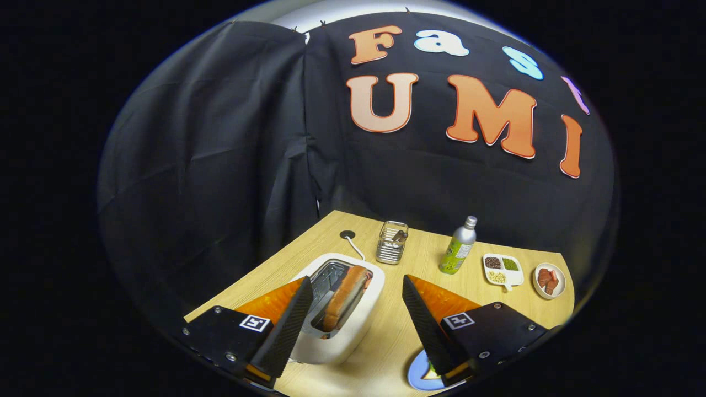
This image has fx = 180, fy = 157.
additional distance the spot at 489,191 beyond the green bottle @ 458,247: 16.2 centimeters.
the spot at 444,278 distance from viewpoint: 42.4 centimeters.
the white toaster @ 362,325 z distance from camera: 17.1 centimeters.
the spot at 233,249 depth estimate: 63.4 centimeters.
